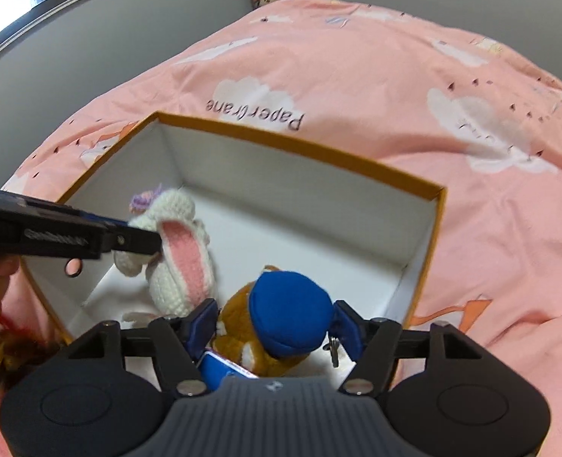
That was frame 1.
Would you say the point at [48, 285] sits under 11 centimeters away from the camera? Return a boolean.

false

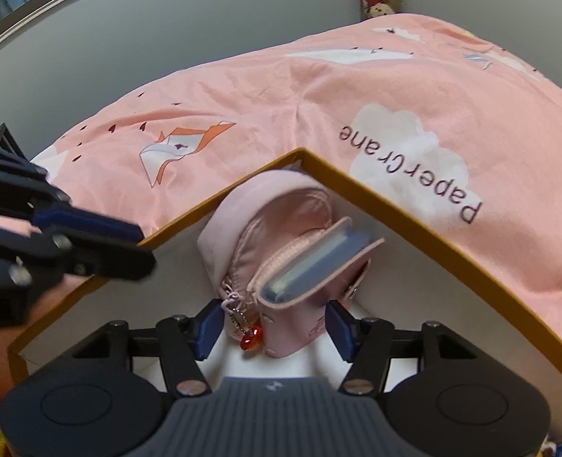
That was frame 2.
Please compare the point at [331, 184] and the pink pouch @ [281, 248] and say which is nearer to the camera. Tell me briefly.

The pink pouch @ [281, 248], by the look of it.

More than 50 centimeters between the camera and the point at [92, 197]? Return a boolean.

false

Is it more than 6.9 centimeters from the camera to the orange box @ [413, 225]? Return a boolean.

true

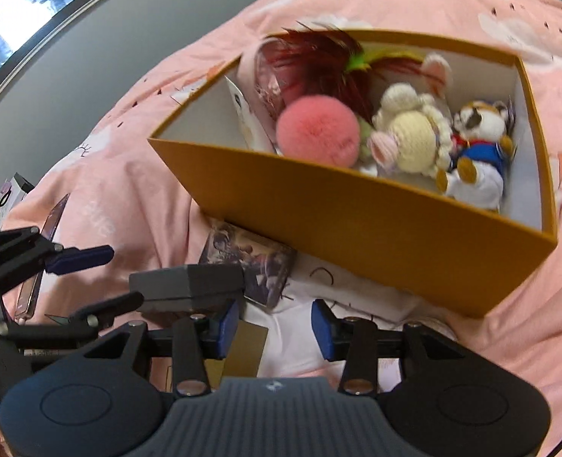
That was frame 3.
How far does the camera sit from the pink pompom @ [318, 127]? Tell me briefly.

24.3 centimeters from the camera.

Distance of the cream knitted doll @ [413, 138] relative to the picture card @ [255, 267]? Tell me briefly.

About 18.2 centimeters, straight-line.

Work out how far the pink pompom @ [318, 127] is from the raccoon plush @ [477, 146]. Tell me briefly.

Roughly 14.6 centimeters in a straight line.

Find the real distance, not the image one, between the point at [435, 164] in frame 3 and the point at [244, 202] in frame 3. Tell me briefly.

Around 16.5 centimeters, point to point.

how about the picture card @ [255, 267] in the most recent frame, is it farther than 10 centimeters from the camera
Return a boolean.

true

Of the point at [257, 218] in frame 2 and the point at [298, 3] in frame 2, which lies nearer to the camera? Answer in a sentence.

It's the point at [257, 218] in frame 2.

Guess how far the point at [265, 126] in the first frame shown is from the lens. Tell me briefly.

Looks like 37.6 centimeters.

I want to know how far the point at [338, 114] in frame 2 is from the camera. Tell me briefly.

30.3 centimeters, roughly.

